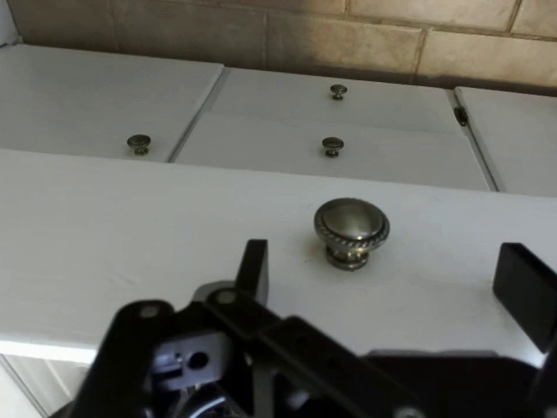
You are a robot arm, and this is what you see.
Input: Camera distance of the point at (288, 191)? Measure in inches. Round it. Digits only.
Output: 9
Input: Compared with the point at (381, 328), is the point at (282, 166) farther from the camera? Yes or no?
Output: yes
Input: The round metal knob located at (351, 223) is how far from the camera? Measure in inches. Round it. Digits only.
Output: 7
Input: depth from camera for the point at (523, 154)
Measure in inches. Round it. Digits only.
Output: 24
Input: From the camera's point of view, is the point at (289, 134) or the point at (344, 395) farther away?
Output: point at (289, 134)
